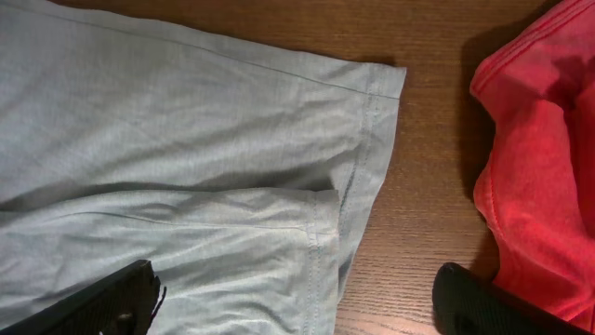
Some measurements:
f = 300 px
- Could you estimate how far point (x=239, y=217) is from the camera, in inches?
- 8.0 inches
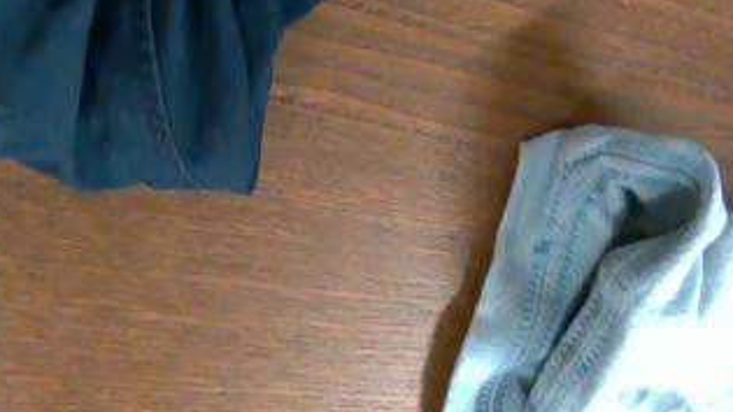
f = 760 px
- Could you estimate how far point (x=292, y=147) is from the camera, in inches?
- 7.2 inches
